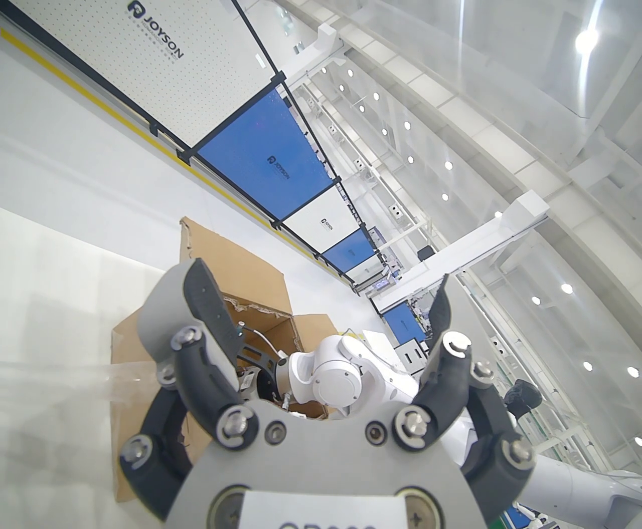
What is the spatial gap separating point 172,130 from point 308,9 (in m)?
10.931

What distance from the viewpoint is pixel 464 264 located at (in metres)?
7.166

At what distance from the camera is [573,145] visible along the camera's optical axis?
5.376m

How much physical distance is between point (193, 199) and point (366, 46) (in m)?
10.023

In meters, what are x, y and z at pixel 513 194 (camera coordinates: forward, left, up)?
(7.279, -5.865, 2.225)

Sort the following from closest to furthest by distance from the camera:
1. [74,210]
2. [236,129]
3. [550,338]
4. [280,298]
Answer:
1. [280,298]
2. [74,210]
3. [236,129]
4. [550,338]

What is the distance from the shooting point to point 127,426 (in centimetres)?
27.2

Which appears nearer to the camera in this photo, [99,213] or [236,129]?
[99,213]

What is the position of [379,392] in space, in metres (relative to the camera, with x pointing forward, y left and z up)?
(0.356, -0.080, -0.192)

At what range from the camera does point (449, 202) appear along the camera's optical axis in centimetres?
900.7

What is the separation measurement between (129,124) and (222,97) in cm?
76.3

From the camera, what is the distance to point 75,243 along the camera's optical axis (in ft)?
1.255

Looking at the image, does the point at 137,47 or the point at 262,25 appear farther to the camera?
the point at 262,25

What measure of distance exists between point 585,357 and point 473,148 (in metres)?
7.663

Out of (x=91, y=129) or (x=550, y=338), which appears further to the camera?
(x=550, y=338)

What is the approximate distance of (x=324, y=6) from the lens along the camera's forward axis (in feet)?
27.907

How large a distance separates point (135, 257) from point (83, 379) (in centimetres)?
109.9

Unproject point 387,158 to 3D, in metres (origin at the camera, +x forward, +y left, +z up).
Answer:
(9.636, -2.493, 4.357)

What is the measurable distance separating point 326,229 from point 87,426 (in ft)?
13.400

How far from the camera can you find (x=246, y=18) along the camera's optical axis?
1.606 metres

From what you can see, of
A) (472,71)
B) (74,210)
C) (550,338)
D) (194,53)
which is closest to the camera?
(74,210)

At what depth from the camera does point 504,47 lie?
16.757 ft

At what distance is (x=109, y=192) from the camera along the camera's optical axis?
1.242m
